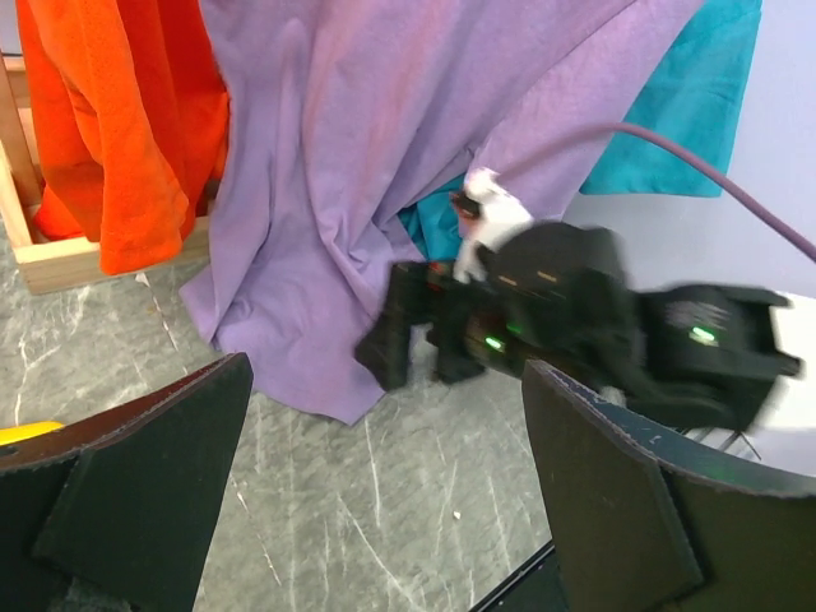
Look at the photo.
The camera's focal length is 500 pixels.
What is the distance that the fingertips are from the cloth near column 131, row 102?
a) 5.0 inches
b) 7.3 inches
a)
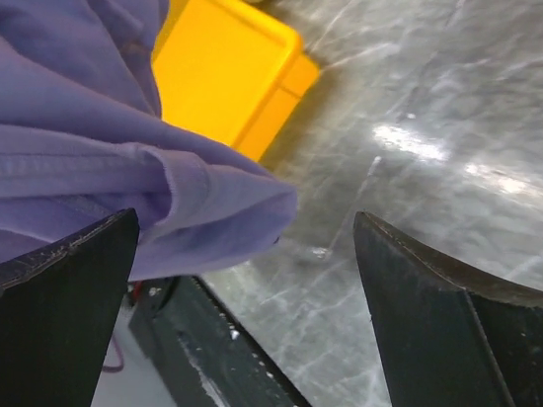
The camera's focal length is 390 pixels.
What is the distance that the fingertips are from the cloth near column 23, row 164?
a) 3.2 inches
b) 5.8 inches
a)
